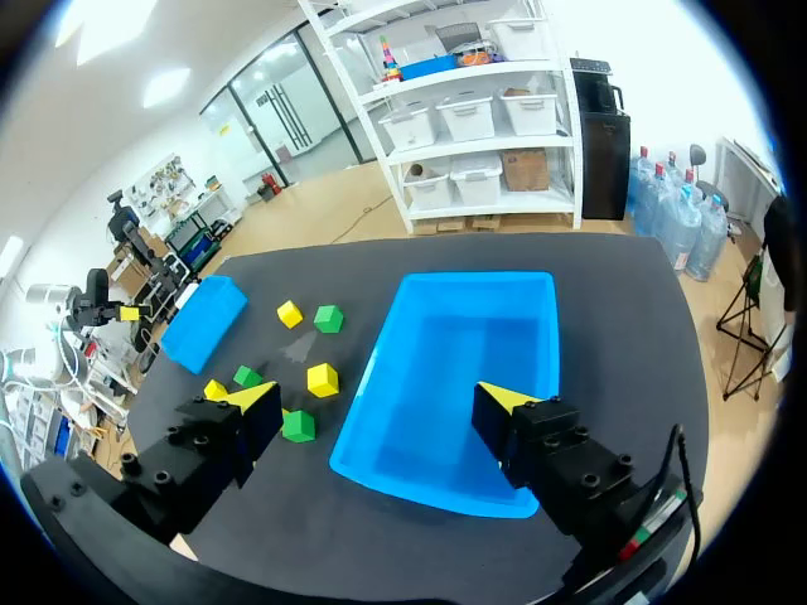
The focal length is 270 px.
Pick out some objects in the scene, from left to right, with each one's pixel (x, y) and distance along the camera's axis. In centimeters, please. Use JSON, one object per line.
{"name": "small blue bin", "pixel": [194, 333], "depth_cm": 44.1}
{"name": "yellow cube", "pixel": [216, 391], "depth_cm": 36.3}
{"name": "green cube", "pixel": [246, 377], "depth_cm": 35.9}
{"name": "yellow cube", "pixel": [289, 313], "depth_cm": 42.8}
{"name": "green cube", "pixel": [298, 426], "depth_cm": 27.3}
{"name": "yellow cube", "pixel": [322, 378], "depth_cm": 31.0}
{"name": "green cube", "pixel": [328, 319], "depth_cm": 38.1}
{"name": "large blue tray", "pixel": [407, 432], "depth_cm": 25.5}
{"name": "white plastic storage box", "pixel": [411, 126], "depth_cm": 124.6}
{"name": "white plastic storage box", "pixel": [433, 189], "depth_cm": 150.9}
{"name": "white plastic storage box", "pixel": [467, 115], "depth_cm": 107.3}
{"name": "white plastic storage box", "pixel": [476, 177], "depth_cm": 133.7}
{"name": "cardboard box", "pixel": [525, 170], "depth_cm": 130.4}
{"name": "white plastic storage box", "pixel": [527, 114], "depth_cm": 94.2}

